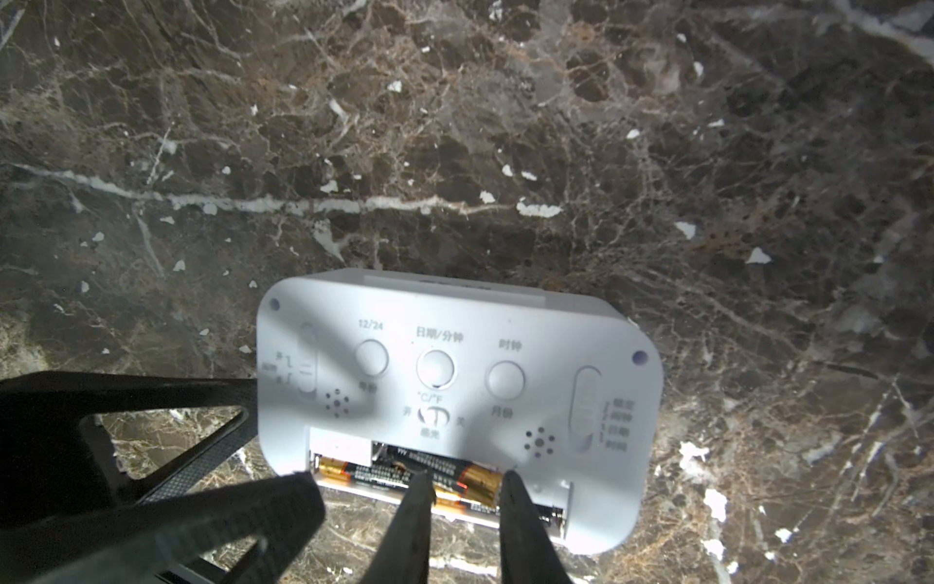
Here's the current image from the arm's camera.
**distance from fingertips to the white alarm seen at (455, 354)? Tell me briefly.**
Around 4 cm, I'd say.

